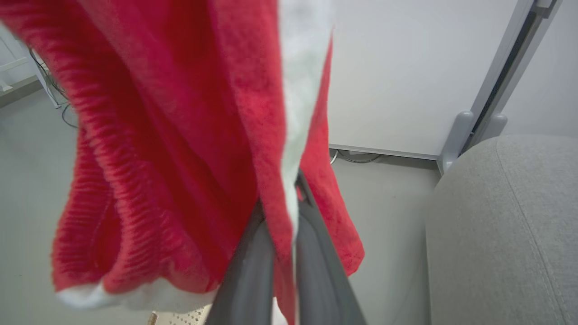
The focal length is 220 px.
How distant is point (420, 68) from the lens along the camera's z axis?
54.1cm

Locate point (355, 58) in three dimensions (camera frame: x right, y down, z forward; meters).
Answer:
(0.180, -0.270, 0.571)

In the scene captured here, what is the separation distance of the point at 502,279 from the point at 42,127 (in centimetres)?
201.3

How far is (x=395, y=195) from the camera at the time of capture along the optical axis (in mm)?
686

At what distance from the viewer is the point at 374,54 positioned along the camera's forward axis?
0.55 meters

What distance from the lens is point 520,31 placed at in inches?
16.97

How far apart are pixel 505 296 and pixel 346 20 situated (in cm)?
57.7

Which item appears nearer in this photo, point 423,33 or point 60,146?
point 423,33

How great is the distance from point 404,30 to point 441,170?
17.28 inches

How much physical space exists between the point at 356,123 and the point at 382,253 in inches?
15.08

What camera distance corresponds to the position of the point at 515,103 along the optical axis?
521 mm

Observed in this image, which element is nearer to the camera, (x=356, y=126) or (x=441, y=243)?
(x=441, y=243)

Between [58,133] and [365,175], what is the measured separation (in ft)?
5.29

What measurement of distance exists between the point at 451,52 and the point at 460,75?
0.07 m

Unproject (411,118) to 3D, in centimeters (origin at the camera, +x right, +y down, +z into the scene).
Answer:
(36.3, -12.4, 63.4)

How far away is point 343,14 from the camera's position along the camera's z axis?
51.4 cm

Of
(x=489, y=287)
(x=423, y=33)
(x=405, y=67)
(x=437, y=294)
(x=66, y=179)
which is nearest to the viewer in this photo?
(x=489, y=287)

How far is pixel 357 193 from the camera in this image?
70.7 centimetres

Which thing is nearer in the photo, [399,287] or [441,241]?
[441,241]

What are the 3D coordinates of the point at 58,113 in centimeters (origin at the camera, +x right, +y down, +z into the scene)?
(-147.5, -30.4, 136.0)

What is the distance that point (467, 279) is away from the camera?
0.27m

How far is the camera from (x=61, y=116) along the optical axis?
4.355ft

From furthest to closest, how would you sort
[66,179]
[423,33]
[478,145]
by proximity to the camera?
[66,179], [423,33], [478,145]
